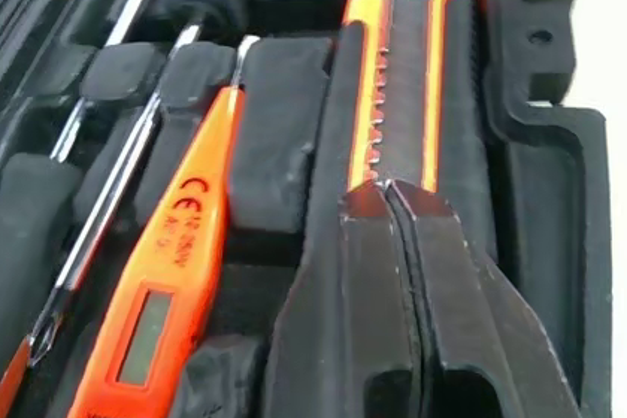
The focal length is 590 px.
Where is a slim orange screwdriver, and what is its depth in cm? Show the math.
Location: (147, 318)
Edges: (123, 273), (209, 307)
Apparent size = √((209 - 123)² + (307 - 273)²) = 92 px
Real size ≈ 1.7 cm
Distance = focal length × real size / apparent size = 590 × 1.7 / 92 = 10.9 cm
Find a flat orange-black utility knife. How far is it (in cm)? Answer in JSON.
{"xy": [369, 12], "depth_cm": 12.3}
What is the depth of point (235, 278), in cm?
11.5
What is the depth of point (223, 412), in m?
0.086
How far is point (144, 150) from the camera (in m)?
0.135
